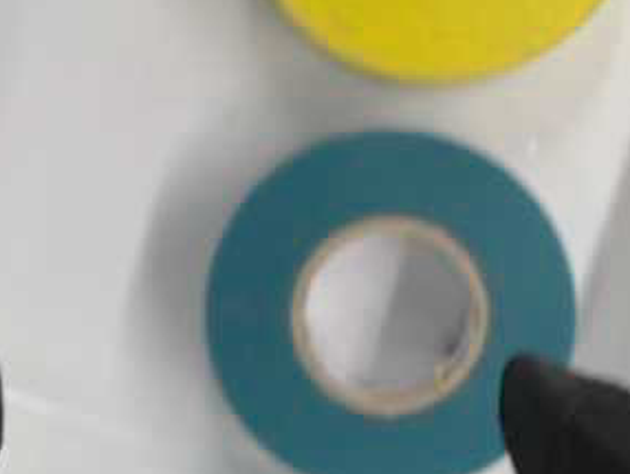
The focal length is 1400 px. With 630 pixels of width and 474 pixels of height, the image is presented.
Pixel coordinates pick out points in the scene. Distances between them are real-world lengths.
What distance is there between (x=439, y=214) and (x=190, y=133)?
5.5 centimetres

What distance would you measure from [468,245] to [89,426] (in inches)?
3.40

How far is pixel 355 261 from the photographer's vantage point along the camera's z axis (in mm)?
287

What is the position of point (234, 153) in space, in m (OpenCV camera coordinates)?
(-0.016, -0.017, 0.286)

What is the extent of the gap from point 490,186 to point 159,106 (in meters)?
0.069

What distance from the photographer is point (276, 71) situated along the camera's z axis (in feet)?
0.935

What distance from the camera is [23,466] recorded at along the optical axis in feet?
0.893

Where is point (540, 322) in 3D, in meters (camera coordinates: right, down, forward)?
(0.043, 0.016, 0.269)

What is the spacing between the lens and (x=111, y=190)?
0.937ft

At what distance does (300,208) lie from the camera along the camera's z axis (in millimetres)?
267

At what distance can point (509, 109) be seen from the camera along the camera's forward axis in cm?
28.6

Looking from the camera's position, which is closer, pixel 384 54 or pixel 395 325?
pixel 384 54

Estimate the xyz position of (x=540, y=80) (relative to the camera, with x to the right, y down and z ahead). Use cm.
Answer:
(4.5, -3.1, 28.5)

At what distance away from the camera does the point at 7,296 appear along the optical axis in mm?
286

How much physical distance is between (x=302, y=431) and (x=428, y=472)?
2.5 centimetres

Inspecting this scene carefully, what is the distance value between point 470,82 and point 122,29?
71 mm

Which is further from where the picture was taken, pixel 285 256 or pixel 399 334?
pixel 399 334

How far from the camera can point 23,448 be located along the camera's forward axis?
278mm

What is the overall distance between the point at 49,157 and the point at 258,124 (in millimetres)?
43

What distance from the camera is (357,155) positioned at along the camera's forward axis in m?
0.267

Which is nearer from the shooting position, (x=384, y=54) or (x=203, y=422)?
(x=384, y=54)
